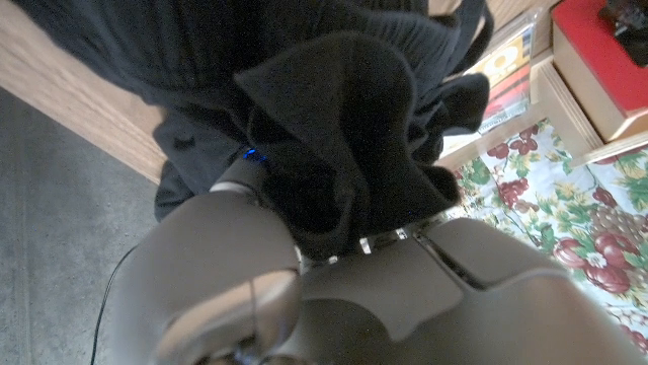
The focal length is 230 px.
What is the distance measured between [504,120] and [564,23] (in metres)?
0.235

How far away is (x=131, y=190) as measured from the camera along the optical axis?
27.54 inches

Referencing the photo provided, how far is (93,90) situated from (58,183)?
0.855 m

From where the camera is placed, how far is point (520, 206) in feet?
2.094

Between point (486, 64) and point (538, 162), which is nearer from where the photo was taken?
point (486, 64)

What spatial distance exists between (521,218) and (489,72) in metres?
0.627

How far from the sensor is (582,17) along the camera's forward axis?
0.536ft

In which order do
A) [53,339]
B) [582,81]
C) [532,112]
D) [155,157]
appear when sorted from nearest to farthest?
[155,157] < [582,81] < [532,112] < [53,339]

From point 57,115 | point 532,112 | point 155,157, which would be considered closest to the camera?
point 57,115

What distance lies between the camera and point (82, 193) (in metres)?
0.667

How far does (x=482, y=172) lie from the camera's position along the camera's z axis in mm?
721

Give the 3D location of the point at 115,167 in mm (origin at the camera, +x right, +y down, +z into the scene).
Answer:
(-628, -64, 692)

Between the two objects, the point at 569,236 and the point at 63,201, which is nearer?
the point at 569,236

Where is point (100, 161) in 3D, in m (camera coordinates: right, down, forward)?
(-0.666, -0.080, 0.684)

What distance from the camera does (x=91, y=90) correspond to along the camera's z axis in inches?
4.16

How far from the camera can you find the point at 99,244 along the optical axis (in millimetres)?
670

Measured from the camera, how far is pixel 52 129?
25.91 inches

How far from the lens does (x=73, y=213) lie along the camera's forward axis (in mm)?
659

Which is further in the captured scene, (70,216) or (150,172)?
(70,216)

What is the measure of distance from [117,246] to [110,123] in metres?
0.770

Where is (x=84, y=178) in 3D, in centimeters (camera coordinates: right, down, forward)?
(-70.3, -3.1, 67.1)

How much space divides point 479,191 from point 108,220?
1.172 metres

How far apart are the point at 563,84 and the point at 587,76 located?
5.8 centimetres
